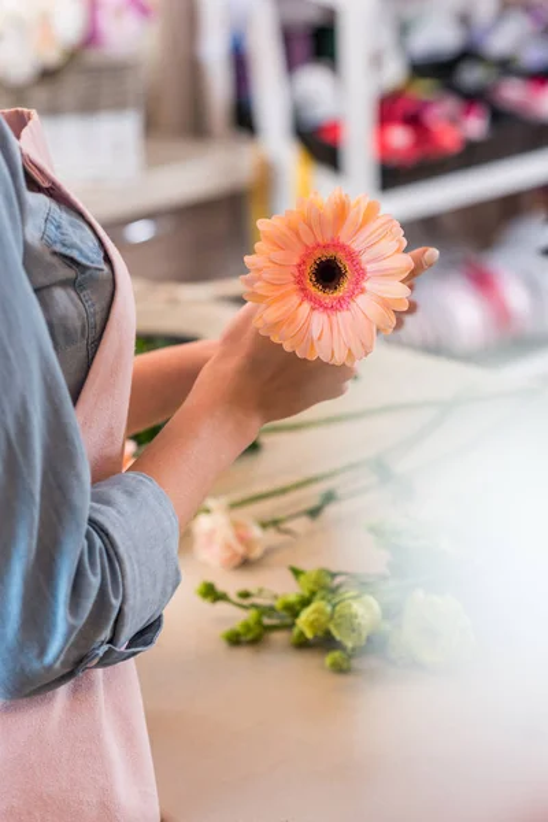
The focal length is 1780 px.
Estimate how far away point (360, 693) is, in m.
2.008
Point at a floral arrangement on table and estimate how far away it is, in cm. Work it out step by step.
Position in the image: (365, 608)
Opposite edges: (206, 600), (461, 606)
Size in pixels = √((461 − 206)² + (606 − 600)²) = 255 px
True size ≈ 30.0 cm
Depth = focal length × true size / size in pixels = 1780 × 30.0 / 255 = 209.4 cm
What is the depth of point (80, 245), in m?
1.664
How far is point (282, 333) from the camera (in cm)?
175.2
